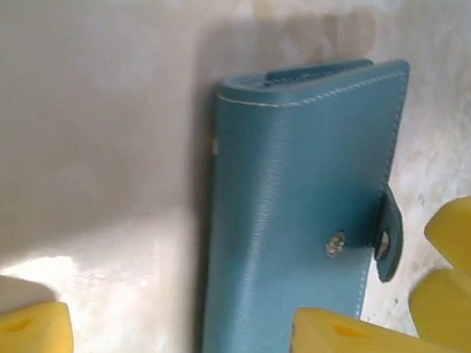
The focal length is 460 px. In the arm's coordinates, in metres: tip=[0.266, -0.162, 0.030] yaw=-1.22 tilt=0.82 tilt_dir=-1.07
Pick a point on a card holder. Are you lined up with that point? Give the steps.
Card holder: pixel (306, 209)
Spot straight below the gripper: (123, 290)
Gap right in the image ≈ 0.044 m
Gap up in the image ≈ 0.014 m
Image right, in the arm's axes = (cos(yaw), sin(yaw)) = (cos(-1.22), sin(-1.22)) = (0.344, -0.939)
Image up, in the arm's axes = (-sin(yaw), cos(yaw)) = (0.939, 0.344)
Move = gap right × image right + gap up × image up = 0.044 × (0.344, -0.939) + 0.014 × (0.939, 0.344) = (0.028, -0.036) m
New position = tip + move = (0.266, -0.162) + (0.028, -0.036) = (0.294, -0.198) m
Length of the move = √(0.028² + (-0.036)²) = 0.046 m
Lined up (within 0.02 m)? 0.046 ≥ 0.02, so no
